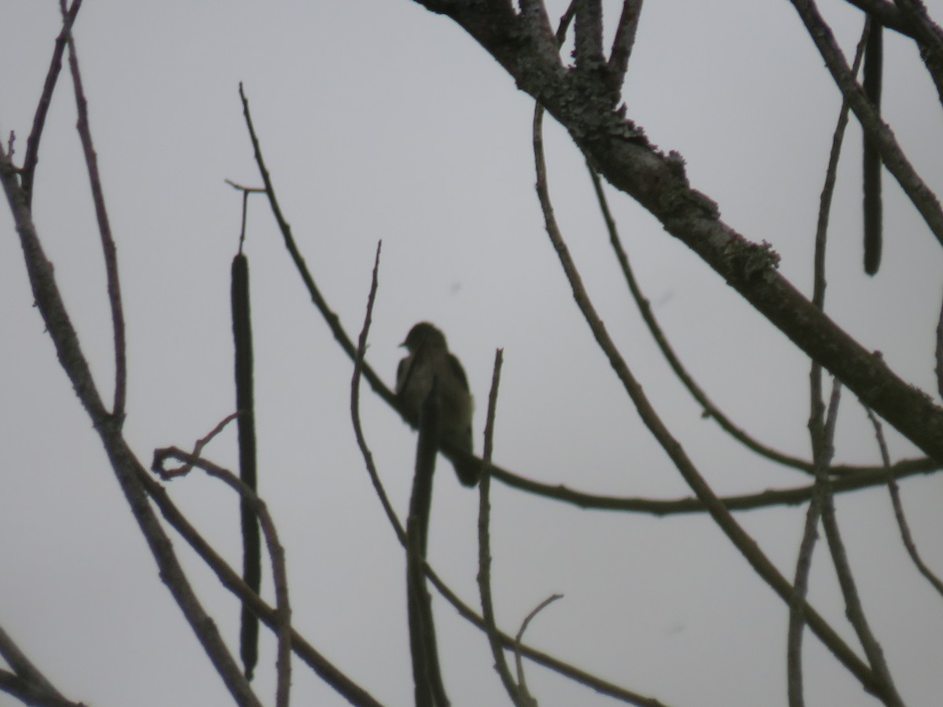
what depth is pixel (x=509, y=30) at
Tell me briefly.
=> 1.29 metres or so.
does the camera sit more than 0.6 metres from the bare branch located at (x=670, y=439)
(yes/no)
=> Yes
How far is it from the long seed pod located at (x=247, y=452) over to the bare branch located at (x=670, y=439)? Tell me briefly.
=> About 0.40 metres, straight-line.
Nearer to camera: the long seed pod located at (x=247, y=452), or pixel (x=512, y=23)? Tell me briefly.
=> Pixel (x=512, y=23) is closer.
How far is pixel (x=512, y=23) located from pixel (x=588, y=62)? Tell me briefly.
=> Looks like 0.07 metres.
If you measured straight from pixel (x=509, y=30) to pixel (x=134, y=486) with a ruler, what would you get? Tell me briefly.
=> About 0.46 metres apart.
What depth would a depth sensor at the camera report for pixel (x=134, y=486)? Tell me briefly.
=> The camera is 1.26 metres from pixel (x=134, y=486).
